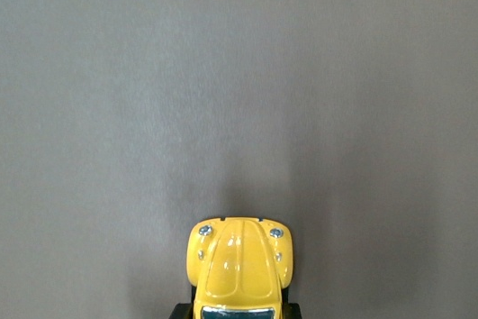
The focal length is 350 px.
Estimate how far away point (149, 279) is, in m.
0.168
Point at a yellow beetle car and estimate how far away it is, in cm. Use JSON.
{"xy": [240, 258], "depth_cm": 14.3}
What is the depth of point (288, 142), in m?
0.164
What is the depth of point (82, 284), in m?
0.167
